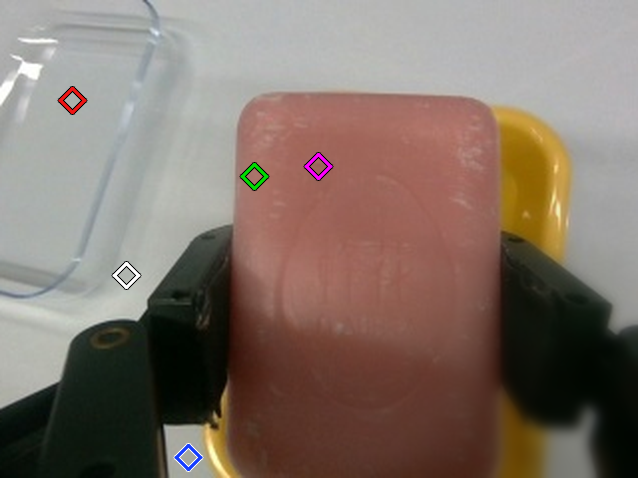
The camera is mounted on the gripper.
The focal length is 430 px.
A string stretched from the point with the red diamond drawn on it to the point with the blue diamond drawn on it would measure 17.1 centimeters.
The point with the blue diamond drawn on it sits 15.9 centimeters from the camera.
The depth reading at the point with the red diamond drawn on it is 20.6 centimeters.
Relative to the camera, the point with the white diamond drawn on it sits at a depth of 18.0 centimeters.
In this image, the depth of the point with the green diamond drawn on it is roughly 7.4 centimeters.
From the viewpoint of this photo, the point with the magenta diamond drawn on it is 7.1 centimeters away.
